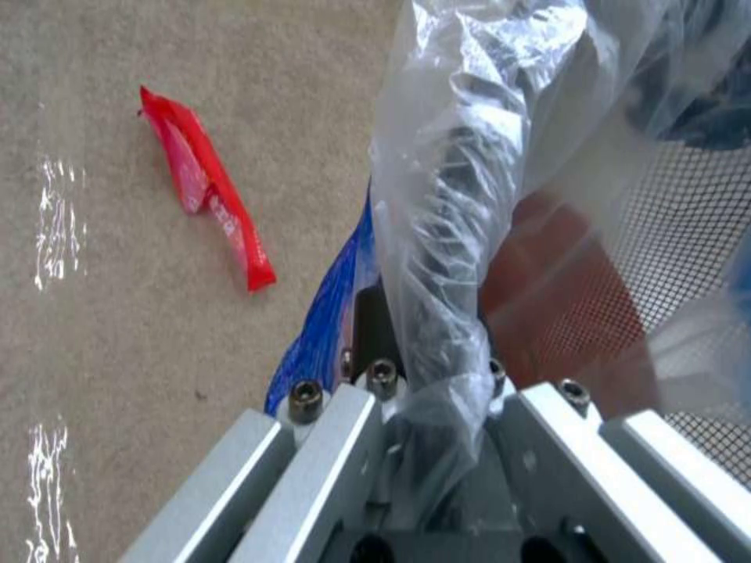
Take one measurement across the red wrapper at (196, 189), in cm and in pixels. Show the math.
Actual size ≈ 6.1 cm
Edges: (180, 198), (226, 174)
Size in the image = √((226 − 180)² + (198 − 174)²) = 52 px
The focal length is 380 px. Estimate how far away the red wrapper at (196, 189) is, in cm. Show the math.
Distance = focal length × actual size ÷ size in the image = 380 × 6.1 ÷ 52 = 44.6 cm
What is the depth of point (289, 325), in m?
0.46
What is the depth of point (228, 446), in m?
0.08
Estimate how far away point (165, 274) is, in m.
0.42
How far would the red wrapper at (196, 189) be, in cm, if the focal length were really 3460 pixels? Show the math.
Distance = focal length × actual size ÷ size in the image = 3460 × 6.1 ÷ 52 = 405.9 cm
